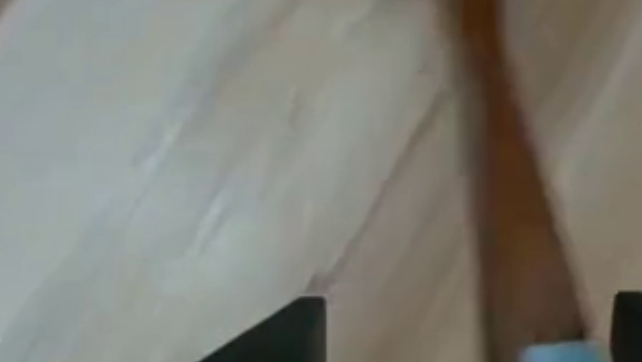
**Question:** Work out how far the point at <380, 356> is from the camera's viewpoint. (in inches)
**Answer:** Its depth is about 6.3 inches.

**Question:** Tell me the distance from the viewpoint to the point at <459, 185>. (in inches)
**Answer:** The depth is 6.6 inches.

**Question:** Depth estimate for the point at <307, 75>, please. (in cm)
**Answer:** 17.3 centimetres or so.

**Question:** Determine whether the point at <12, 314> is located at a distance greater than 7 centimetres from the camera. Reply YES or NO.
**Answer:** YES

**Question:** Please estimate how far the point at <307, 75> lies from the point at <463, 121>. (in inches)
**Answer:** The distance is about 1.5 inches.

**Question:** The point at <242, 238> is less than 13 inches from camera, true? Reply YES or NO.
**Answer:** YES

